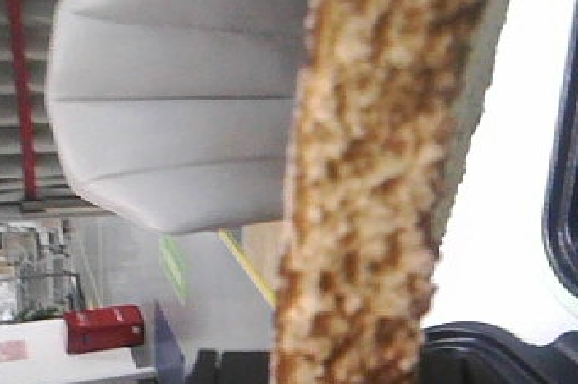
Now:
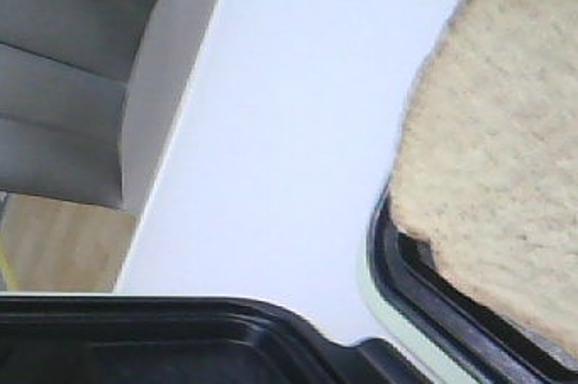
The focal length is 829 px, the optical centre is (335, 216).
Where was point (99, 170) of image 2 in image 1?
hidden
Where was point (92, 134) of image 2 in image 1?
hidden
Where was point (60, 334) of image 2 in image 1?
out of view
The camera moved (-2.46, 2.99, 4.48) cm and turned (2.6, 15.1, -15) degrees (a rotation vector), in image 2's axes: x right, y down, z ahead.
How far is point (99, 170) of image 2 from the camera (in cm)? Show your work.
Match in image 1: hidden, so can't triangulate
Estimated depth ≈ 138.4 cm
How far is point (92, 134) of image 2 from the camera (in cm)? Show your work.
Match in image 1: hidden, so can't triangulate
Estimated depth ≈ 140.3 cm
